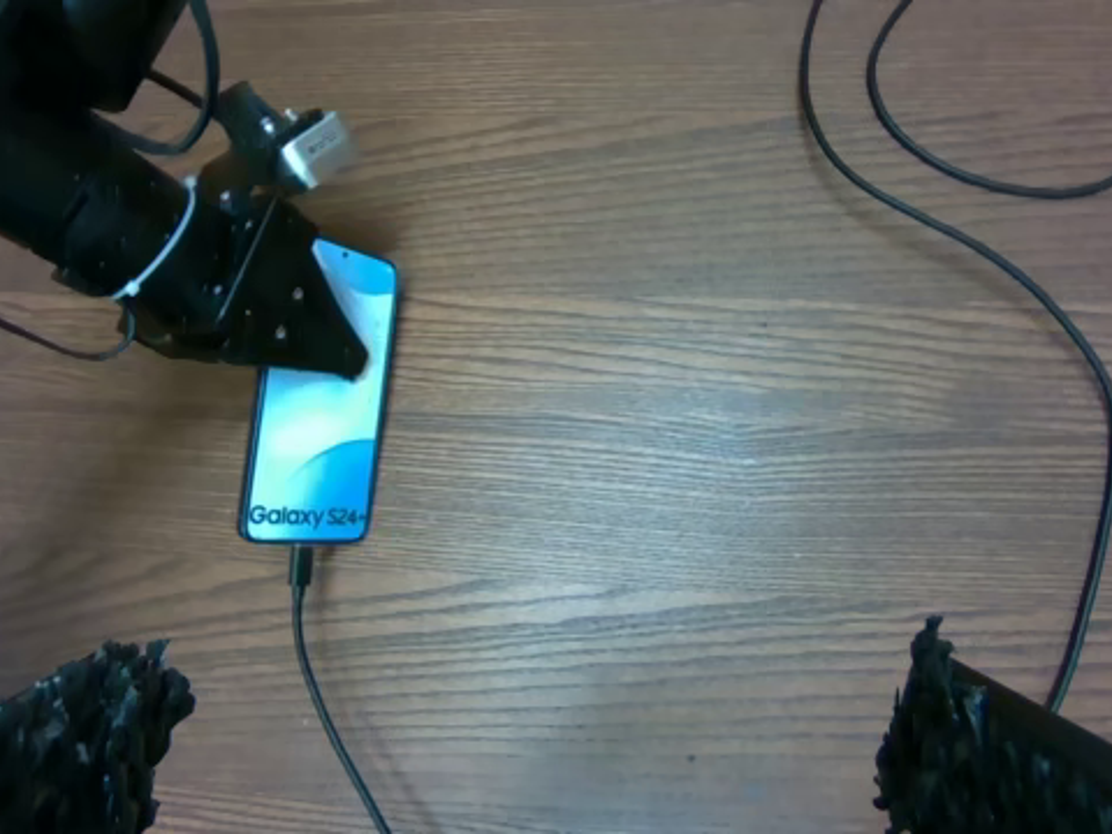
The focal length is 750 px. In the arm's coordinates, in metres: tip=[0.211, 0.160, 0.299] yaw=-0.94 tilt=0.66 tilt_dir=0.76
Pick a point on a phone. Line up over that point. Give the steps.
Phone: pixel (320, 408)
Where the gripper would land: (598, 611)
Error right in the picture ≈ -0.146 m
Error up in the picture ≈ 0.104 m
Picture right, in the arm's axes = (cos(yaw), sin(yaw)) = (cos(-0.94), sin(-0.94)) = (0.590, -0.808)
Picture up, in the arm's axes = (-sin(yaw), cos(yaw)) = (0.808, 0.590)
Move = error right · picture right + error up · picture up = -0.146 · (0.590, -0.808) + 0.104 · (0.808, 0.590) = (-0.002, 0.179) m
Goal = tip + move = (0.211, 0.160) + (-0.002, 0.179) = (0.209, 0.339) m
Distance to move = √((-0.002)² + 0.179²) = 0.179 m
Lined up before the move (within 0.02 m)? 0.179 ≥ 0.02, so no
